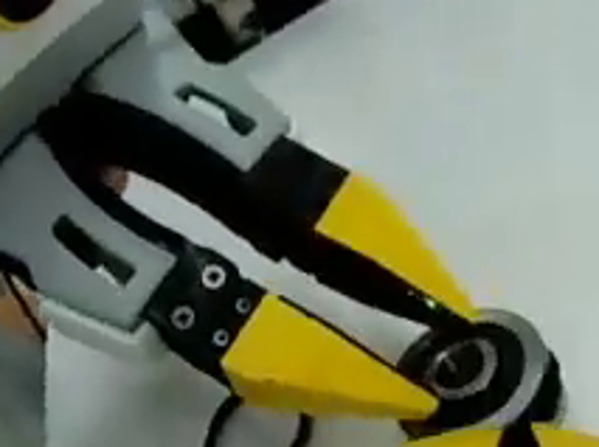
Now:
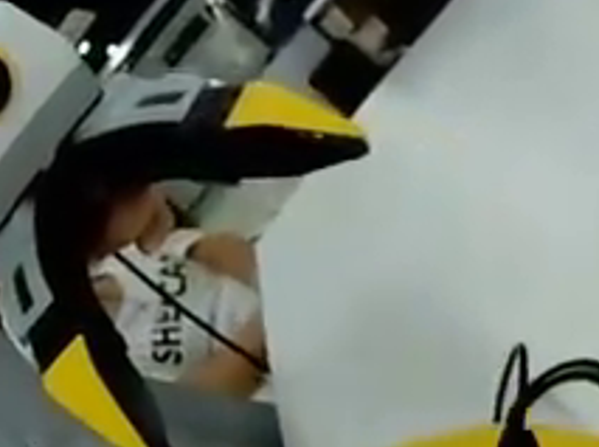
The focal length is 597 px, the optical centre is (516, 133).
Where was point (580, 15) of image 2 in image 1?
[397, 69]
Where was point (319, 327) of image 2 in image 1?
hidden
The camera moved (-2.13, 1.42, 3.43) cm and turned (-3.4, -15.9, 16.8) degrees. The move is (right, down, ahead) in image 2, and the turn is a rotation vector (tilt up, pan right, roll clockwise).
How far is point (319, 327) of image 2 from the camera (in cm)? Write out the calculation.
Same point in image 1: hidden, so can't triangulate
Estimated depth ≈ 30.1 cm
